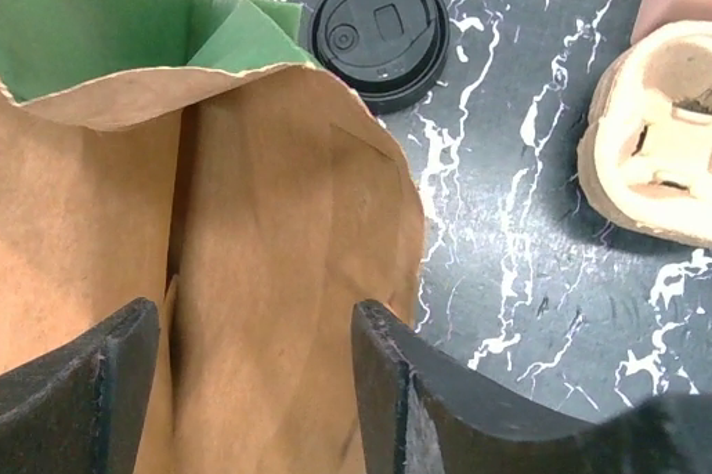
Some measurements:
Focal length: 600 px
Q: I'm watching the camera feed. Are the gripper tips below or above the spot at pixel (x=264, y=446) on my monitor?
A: Above
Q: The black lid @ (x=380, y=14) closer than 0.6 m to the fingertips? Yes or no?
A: Yes
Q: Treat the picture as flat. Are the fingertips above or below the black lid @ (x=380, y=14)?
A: Below
